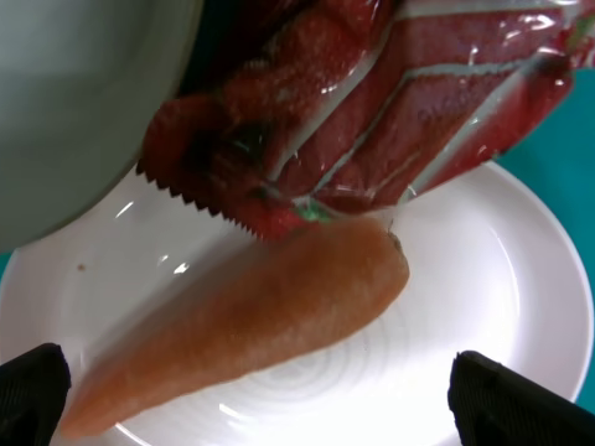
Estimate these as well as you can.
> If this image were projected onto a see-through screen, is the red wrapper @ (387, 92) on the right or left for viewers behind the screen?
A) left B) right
A
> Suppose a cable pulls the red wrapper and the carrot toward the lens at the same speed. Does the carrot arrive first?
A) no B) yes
A
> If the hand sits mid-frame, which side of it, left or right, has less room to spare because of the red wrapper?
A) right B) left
A
